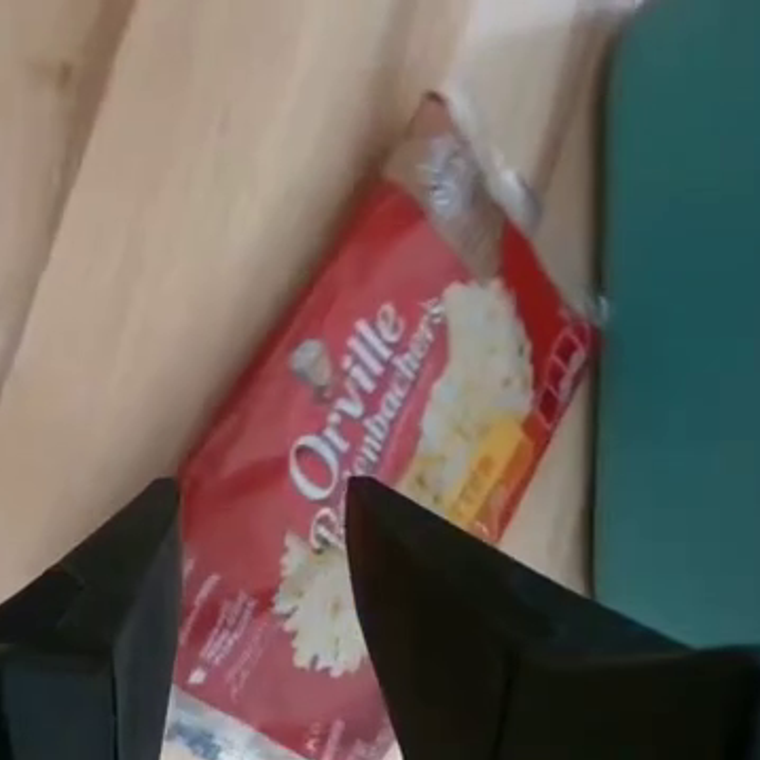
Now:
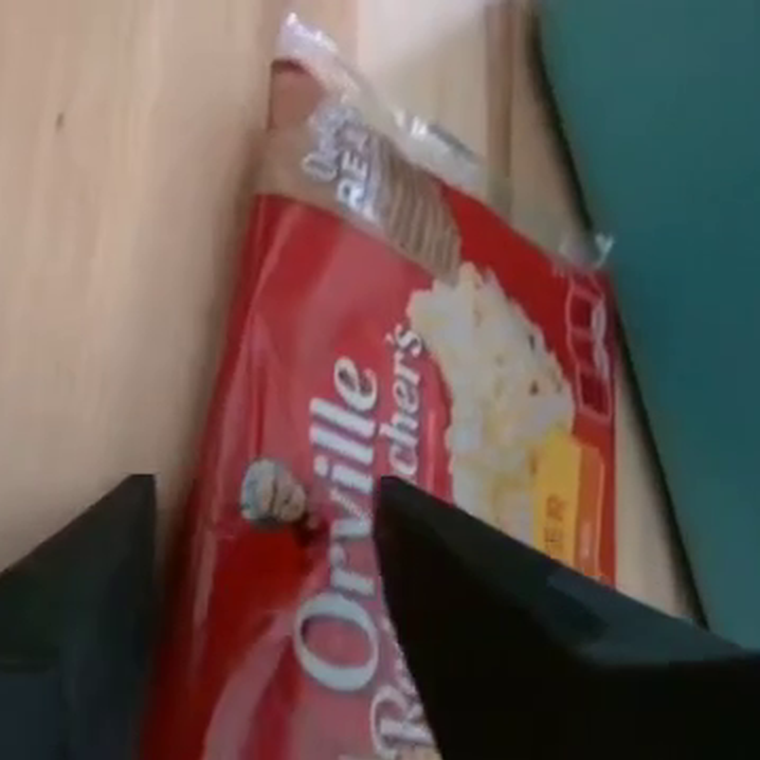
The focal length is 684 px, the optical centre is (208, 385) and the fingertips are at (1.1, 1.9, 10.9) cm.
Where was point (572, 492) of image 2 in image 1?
[503, 460]
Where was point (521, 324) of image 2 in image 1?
[518, 336]
